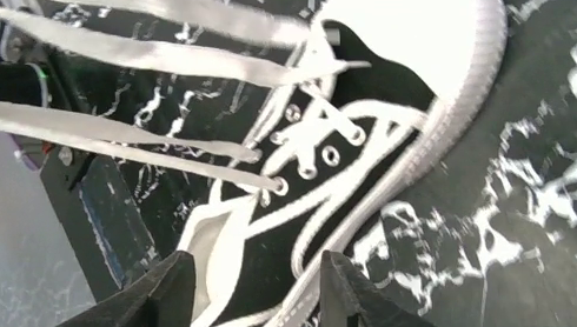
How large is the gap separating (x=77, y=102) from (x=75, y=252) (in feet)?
0.497

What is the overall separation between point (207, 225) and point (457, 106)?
137mm

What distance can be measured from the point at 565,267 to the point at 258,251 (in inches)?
5.61

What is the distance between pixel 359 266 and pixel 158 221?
0.195 m

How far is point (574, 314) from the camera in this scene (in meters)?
0.223

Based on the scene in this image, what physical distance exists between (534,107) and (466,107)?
0.030 m

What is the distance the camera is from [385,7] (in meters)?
0.232

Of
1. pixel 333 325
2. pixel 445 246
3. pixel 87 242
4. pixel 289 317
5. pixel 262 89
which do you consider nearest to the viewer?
pixel 333 325

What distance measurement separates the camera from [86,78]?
477 mm

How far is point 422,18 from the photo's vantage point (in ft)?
0.725

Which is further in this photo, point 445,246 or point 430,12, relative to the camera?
point 445,246

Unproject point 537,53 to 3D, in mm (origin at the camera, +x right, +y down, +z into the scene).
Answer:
(110, -48, 229)

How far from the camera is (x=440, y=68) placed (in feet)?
0.713

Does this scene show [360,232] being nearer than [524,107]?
No

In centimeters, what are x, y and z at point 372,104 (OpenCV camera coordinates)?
(3.7, -2.6, 23.0)

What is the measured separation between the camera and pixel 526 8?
232mm

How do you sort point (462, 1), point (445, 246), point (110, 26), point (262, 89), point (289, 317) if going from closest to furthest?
point (462, 1) < point (445, 246) < point (289, 317) < point (262, 89) < point (110, 26)

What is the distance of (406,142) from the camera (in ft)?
0.755

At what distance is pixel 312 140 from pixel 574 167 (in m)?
0.115

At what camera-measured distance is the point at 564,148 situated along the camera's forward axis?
224mm

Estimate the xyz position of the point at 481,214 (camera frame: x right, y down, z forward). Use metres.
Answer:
(0.094, 0.025, 0.248)

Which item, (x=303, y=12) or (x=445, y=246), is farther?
(x=303, y=12)

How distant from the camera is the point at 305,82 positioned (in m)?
0.256
